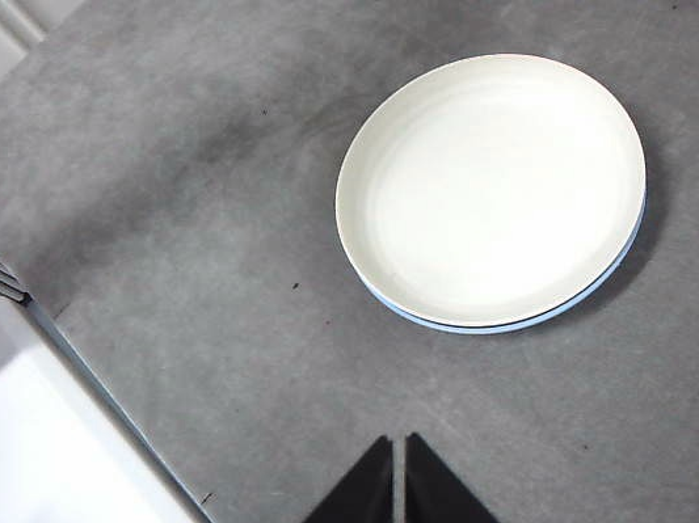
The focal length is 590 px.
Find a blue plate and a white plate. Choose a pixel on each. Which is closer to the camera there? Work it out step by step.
Blue plate: pixel (582, 295), depth ≈ 35.6 cm
White plate: pixel (493, 188), depth ≈ 41.7 cm
Compare the depths: 35.6 < 41.7
Closer to the camera: blue plate
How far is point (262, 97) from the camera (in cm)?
53.3
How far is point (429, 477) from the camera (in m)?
0.10
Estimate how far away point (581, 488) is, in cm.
33.0
